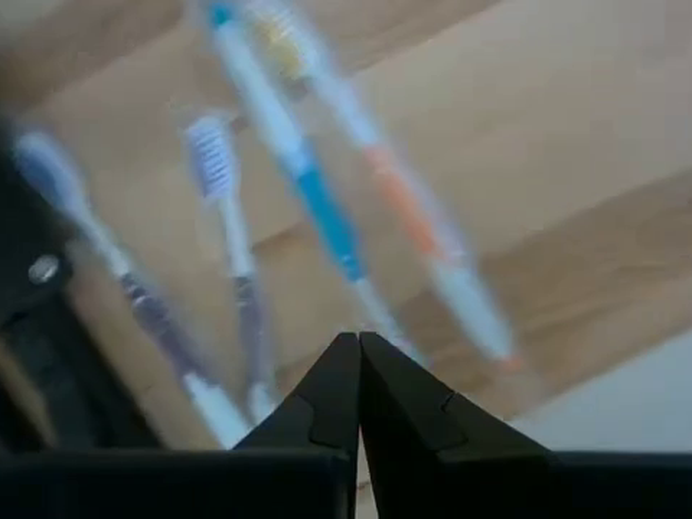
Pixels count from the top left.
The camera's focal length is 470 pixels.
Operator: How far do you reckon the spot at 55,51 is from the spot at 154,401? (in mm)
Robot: 153 millimetres.
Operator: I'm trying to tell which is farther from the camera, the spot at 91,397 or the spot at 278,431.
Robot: The spot at 91,397.
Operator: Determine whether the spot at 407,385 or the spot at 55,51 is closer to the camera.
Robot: The spot at 407,385.
